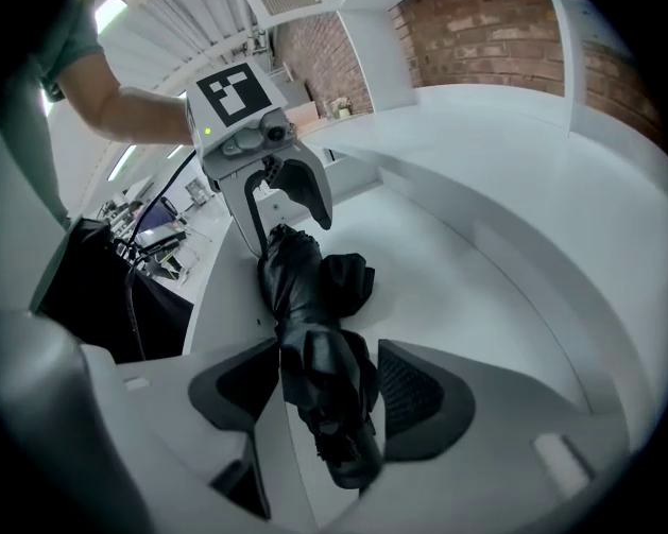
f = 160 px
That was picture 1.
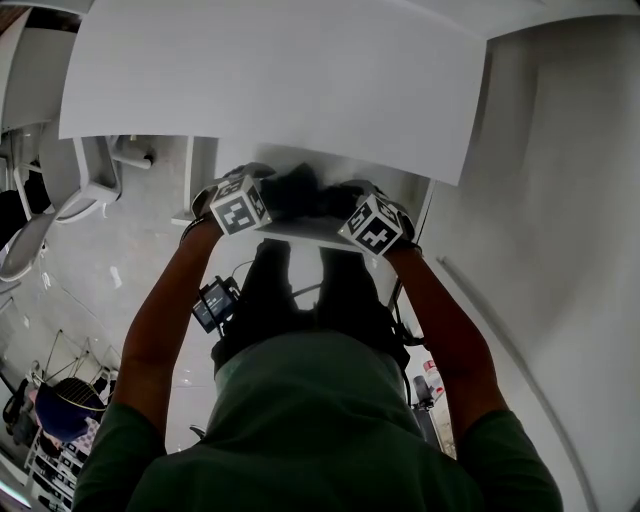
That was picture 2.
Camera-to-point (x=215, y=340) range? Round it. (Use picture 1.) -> Point (x=215, y=340) sits about 11 cm away.
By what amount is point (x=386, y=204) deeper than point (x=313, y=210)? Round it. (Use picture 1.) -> 9 cm, approximately.
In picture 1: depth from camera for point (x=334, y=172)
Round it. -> I'd estimate 31 cm.
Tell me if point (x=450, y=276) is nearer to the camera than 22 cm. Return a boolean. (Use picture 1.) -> true
